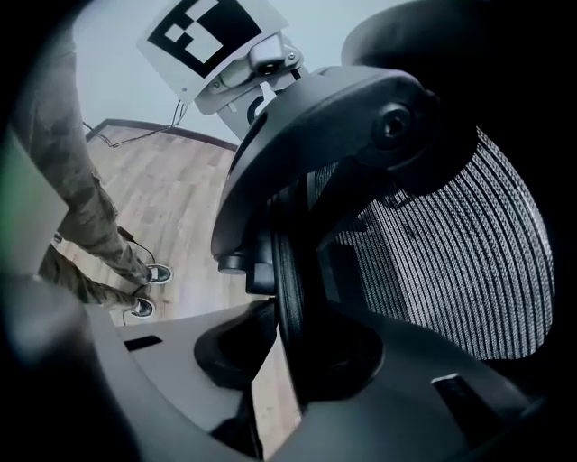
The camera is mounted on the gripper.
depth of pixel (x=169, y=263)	66 centimeters
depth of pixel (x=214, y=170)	115 centimeters
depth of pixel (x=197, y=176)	103 centimeters
